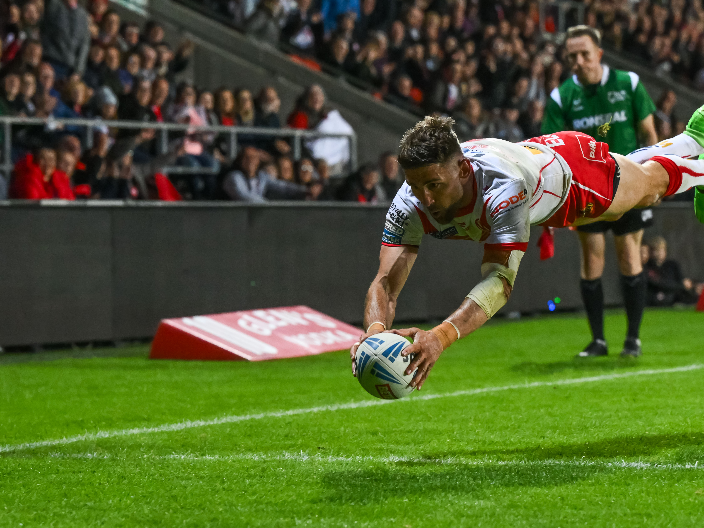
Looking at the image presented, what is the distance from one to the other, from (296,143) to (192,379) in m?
5.57

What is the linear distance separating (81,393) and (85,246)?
3441mm

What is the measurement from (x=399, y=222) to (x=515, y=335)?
22.7 ft

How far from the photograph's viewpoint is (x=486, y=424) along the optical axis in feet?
21.8

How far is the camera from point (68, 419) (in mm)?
7196

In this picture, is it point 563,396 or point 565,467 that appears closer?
point 565,467

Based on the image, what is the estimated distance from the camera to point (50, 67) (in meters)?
12.8

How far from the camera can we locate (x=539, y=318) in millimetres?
14726

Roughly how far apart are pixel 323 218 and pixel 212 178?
51.2 inches

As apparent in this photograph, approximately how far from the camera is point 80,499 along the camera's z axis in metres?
4.81

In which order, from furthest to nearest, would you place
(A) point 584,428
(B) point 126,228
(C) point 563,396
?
1. (B) point 126,228
2. (C) point 563,396
3. (A) point 584,428

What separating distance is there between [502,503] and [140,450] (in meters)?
2.15

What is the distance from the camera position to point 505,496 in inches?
184

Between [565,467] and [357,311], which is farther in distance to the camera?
[357,311]

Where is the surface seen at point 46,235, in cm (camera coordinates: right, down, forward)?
(-287, -27, 1140)

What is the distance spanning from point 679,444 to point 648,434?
0.34 metres

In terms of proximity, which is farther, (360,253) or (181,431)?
(360,253)

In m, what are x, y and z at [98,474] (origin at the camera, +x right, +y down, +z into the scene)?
(-1.11, 0.92, 5.32)

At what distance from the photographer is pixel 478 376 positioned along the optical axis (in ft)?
29.7

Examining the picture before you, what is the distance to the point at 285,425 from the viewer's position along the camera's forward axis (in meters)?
6.78

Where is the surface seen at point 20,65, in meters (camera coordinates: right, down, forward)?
(-3.45, -2.06, 12.64)

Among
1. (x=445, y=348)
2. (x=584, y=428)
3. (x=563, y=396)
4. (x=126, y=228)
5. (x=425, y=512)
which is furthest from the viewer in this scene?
(x=126, y=228)

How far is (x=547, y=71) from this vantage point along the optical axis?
19.3 m
